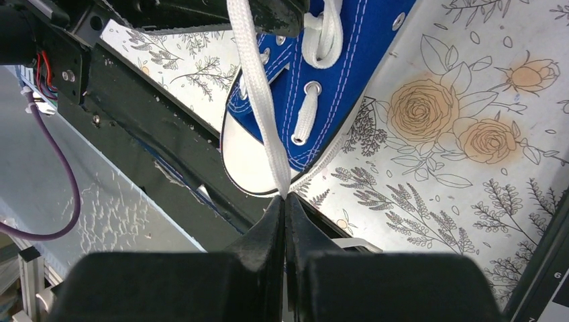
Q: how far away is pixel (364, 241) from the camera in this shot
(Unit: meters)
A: 0.225 m
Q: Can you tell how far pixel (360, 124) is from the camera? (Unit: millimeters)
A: 201 mm
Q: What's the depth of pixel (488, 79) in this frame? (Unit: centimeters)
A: 16.0 cm
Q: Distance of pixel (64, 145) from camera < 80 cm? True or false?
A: true
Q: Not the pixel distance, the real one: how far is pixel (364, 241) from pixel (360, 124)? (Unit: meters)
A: 0.091 m
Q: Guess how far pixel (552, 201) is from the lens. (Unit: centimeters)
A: 16.3 cm
